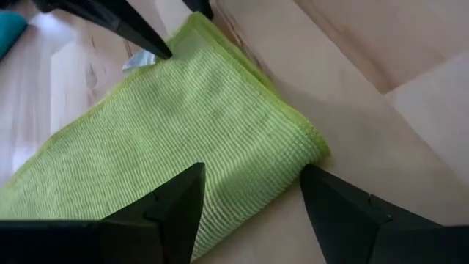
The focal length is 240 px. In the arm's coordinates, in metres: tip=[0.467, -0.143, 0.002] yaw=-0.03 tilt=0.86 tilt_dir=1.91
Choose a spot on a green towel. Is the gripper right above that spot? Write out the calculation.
Green towel: pixel (196, 110)
Spot straight below the gripper: (258, 175)
Error right in the picture ≈ -0.037 m
Error up in the picture ≈ 0.044 m
Picture right, in the arm's axes = (cos(yaw), sin(yaw)) = (cos(-0.03), sin(-0.03)) = (1.000, -0.030)
Picture up, in the arm's axes = (-sin(yaw), cos(yaw)) = (0.030, 1.000)
Move = error right × picture right + error up × picture up = -0.037 × (1.000, -0.030) + 0.044 × (0.030, 1.000) = (-0.036, 0.045) m
Target = tip + move = (0.467, -0.143) + (-0.036, 0.045) = (0.431, -0.098) m
Distance to move = √((-0.036)² + 0.045²) = 0.058 m
Lined up (within 0.02 m)? 0.058 ≥ 0.02, so no
